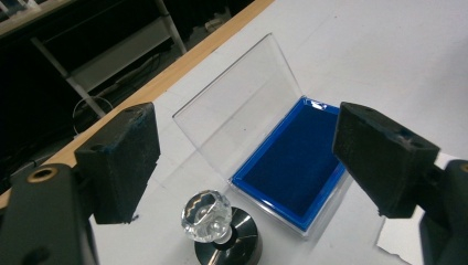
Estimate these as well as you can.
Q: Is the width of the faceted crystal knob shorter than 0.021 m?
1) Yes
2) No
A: 2
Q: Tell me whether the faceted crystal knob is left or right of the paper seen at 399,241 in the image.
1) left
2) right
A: 1
